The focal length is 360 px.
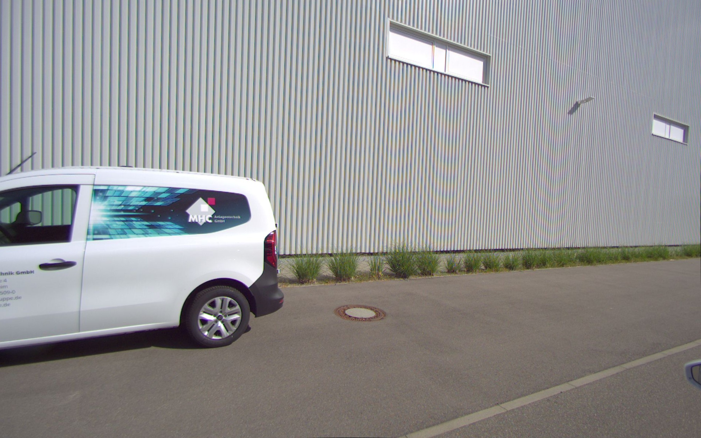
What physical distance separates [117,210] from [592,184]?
18082mm

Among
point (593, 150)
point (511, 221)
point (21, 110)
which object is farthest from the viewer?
point (593, 150)

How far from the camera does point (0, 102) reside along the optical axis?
20.9 feet

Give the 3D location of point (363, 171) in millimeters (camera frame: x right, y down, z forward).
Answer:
(294, -1366, 10140)

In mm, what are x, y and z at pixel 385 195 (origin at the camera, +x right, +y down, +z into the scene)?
(948, -740, 10568)

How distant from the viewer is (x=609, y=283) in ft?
27.6

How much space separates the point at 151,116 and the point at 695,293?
1227cm

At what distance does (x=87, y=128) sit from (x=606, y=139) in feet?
63.1

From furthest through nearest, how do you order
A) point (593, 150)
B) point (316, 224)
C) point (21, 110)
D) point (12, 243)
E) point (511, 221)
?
point (593, 150) > point (511, 221) > point (316, 224) > point (21, 110) > point (12, 243)

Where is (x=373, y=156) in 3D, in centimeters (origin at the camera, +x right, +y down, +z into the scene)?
(58, -178, 1026)

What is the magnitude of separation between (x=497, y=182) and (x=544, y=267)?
3900 mm

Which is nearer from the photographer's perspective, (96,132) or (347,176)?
(96,132)

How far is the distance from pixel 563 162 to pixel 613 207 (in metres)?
4.47

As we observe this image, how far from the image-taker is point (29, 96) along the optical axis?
260 inches

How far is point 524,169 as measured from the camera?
13.6m

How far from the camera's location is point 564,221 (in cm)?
1509

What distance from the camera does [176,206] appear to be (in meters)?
3.61

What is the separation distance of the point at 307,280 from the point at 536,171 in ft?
36.7

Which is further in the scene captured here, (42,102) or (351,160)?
(351,160)

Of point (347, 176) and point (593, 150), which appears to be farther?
point (593, 150)

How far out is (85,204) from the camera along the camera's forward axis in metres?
3.27

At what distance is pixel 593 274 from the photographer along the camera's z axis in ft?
30.7

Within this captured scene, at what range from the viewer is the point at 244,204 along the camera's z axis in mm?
4044
